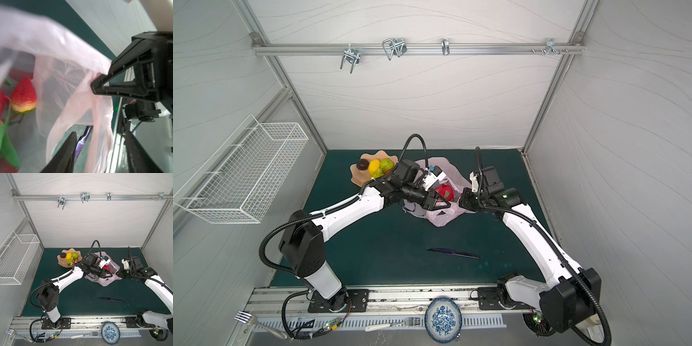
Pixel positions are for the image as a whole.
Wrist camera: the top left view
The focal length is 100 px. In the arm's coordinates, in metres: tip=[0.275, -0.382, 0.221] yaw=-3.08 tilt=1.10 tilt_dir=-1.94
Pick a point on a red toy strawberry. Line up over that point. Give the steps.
Red toy strawberry: at (24, 95)
Going straight down, the gripper lands at: (44, 139)
Gap right in the image ≈ -0.066 m
Gap up in the image ≈ 0.073 m
Image right, in the arm's axes = (cos(yaw), sin(yaw)) = (cos(-3.08), sin(-3.08)) = (-0.998, -0.062)
Image up, in the arm's axes = (-sin(yaw), cos(yaw)) = (0.062, -0.998)
Move = gap right × image right + gap up × image up = -0.066 × (-0.998, -0.062) + 0.073 × (0.062, -0.998) = (0.070, -0.069) m
Goal = tip + move = (0.275, -0.382) + (0.070, -0.069) = (0.345, -0.451) m
Length of the move = √(0.070² + (-0.069)²) = 0.098 m
Lined up before moving (within 0.02 m)? 0.098 ≥ 0.02, so no
